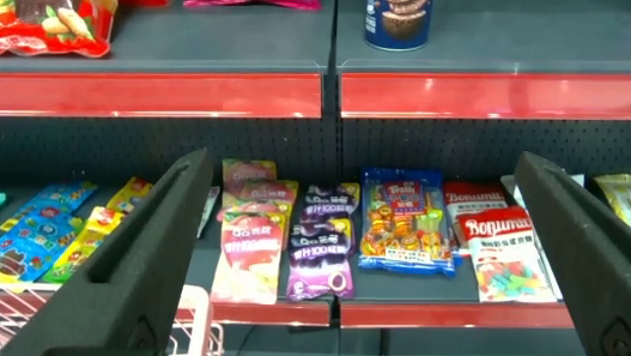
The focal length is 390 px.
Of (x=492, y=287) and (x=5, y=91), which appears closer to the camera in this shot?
(x=5, y=91)

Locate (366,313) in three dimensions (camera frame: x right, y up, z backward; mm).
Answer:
(84, -221, -625)

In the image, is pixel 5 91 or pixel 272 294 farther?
pixel 272 294

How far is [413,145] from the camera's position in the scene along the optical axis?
76.4cm

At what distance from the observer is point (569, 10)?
43.7cm

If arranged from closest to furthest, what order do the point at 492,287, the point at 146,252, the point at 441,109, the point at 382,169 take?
the point at 146,252, the point at 441,109, the point at 492,287, the point at 382,169

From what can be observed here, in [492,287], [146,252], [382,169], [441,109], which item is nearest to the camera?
[146,252]

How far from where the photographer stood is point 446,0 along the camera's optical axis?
1.556 feet

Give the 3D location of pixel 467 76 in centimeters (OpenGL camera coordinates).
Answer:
(13.5, 9.0, -33.7)

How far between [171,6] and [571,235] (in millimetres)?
528

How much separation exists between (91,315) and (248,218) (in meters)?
0.646

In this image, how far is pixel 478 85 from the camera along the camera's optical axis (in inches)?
13.35

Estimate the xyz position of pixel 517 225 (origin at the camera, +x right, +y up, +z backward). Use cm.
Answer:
(35.5, -8.4, -65.8)

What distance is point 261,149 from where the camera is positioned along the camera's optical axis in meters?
0.789

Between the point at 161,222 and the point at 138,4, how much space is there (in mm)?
508

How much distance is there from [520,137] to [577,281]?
2.405ft

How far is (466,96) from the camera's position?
34.4 centimetres

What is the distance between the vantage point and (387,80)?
0.346 m

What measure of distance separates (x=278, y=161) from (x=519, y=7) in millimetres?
509

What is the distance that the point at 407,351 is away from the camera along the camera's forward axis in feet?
3.074

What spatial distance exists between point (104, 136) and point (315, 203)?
43.5 cm

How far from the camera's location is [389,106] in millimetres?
353

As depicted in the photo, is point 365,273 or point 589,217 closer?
point 589,217
